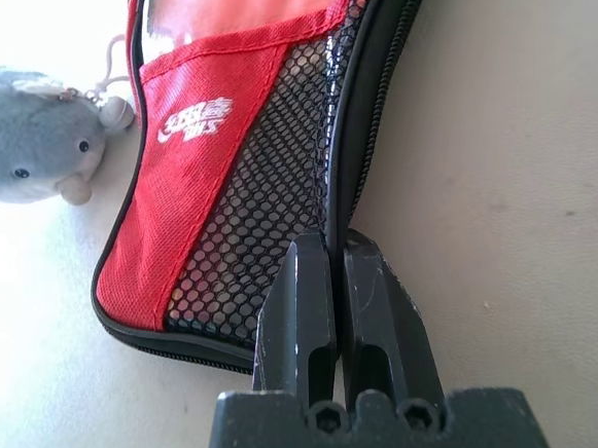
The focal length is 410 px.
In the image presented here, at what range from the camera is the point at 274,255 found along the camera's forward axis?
0.12 m

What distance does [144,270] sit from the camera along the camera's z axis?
138 mm

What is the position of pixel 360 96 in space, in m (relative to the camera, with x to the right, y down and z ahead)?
(0.018, -0.037, 0.115)

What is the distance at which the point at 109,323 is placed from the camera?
0.14 metres

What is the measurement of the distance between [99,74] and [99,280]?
181 millimetres

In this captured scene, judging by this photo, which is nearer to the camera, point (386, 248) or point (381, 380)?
point (381, 380)

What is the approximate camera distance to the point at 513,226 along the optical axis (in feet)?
0.35

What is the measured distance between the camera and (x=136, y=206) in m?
0.16

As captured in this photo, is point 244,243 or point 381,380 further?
point 244,243

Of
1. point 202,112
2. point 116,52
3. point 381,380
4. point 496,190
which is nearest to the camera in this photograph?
point 381,380

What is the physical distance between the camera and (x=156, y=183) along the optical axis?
0.15 m

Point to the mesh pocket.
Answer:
(273,178)

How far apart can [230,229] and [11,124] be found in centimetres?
15.6

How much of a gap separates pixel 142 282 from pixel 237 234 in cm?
3.8

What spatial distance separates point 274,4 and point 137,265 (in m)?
0.11

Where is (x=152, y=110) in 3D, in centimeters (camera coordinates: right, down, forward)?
(-6.5, -5.0, 17.7)

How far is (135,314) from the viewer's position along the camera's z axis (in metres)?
0.14

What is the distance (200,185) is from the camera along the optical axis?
0.459 ft
